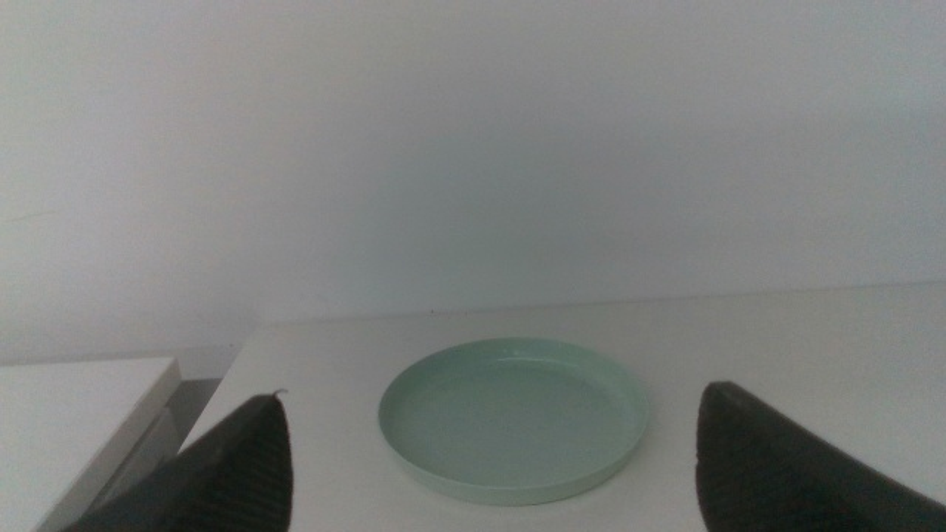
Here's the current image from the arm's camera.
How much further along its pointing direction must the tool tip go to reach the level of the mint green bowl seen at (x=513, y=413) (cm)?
Roughly 30.5 cm ahead of the tips.
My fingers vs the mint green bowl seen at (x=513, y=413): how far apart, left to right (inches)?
Around 1.0 in to the right.
